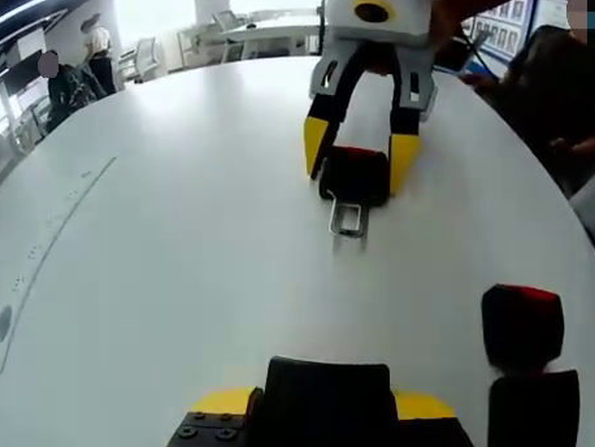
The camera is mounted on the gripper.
Q1. What depth does the camera see the spot at (235,176) at?
A1. approximately 24.2 centimetres

Q2. what is distance of the spot at (122,295) to the camera
A2. approximately 16.4 centimetres

Q3. Please give distance of the spot at (122,295) from the spot at (439,307).
A3. approximately 21.2 centimetres

Q4. Tell me how far into the scene the spot at (253,138) sits, measured from the camera.
A4. approximately 28.9 centimetres

Q5. What's the distance to the spot at (439,307) from the camera position?
A5. approximately 14.3 centimetres

